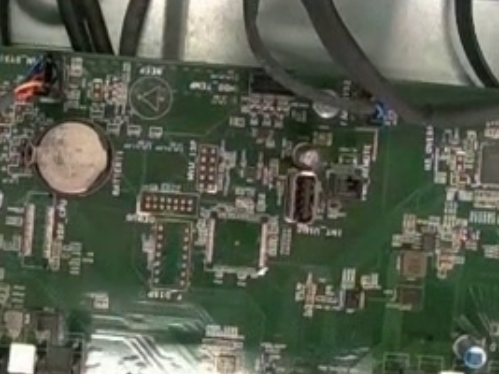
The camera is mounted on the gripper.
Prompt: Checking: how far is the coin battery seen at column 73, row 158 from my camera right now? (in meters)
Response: roughly 0.207 meters

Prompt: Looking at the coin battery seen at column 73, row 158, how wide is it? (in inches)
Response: roughly 0.9 inches

